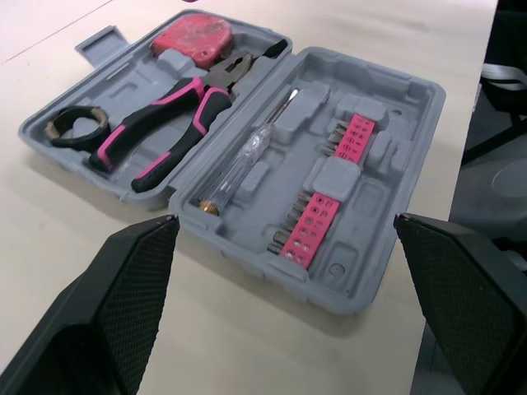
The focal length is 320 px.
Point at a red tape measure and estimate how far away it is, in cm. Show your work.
Pixel: (194, 38)
Edges: (166, 30), (228, 47)
Size in the image = √((228 − 166)² + (47 − 30)²) = 64 px
Physical size ≈ 5.8 cm
Depth = focal length × physical size / size in the image = 320 × 5.8 / 64 = 29.0 cm
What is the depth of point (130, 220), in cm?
19.4
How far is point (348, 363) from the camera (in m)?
0.150
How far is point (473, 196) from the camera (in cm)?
32.8
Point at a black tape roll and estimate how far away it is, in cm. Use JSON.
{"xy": [76, 127], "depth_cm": 22.6}
